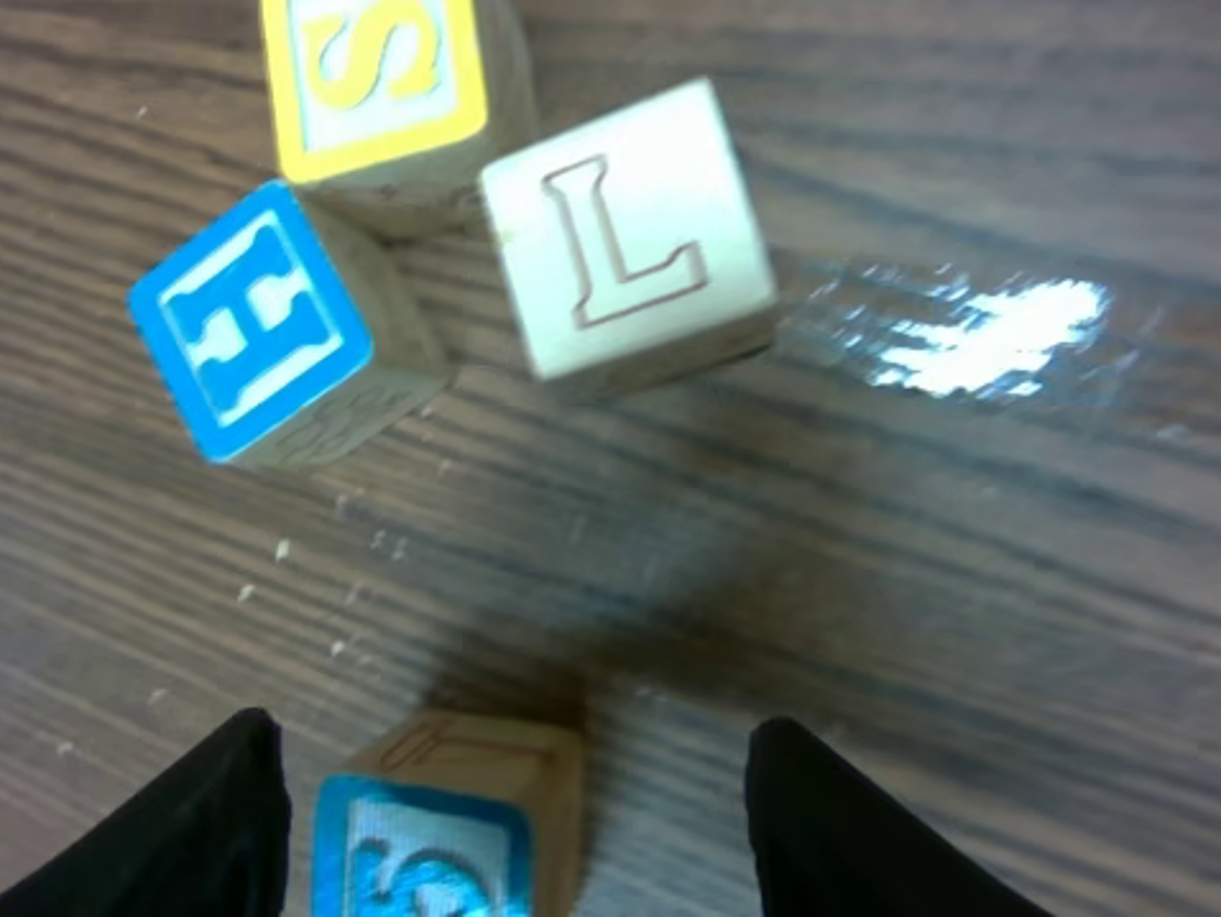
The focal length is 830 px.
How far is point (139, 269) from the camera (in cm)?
15.6
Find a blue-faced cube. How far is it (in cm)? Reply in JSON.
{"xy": [292, 343], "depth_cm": 11.3}
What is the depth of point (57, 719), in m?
0.16
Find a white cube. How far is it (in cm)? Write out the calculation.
Position in the image: (621, 213)
Edge pixels: (510, 284), (748, 208)
Size in pixels = √((748 - 510)² + (284 - 208)²) = 250 px
Actual size ≈ 3.0 cm
Depth = focal length · actual size / size in pixels = 830 · 3.0 / 250 = 10.0 cm
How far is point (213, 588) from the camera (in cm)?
15.1
